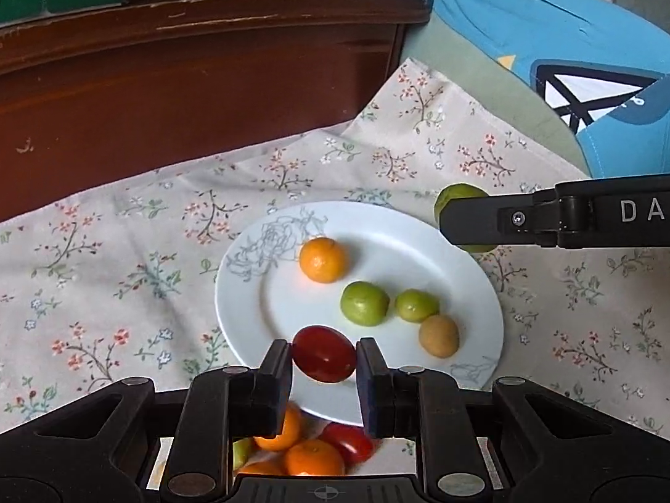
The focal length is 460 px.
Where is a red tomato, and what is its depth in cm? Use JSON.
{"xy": [349, 441], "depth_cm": 22.8}
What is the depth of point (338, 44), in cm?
41.0
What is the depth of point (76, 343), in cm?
26.0
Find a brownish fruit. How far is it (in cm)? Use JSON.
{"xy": [439, 336], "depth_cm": 28.0}
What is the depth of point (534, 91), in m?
0.361
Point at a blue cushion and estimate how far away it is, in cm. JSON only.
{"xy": [561, 42], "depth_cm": 32.4}
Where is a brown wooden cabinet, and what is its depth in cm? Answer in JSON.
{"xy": [155, 79], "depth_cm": 32.6}
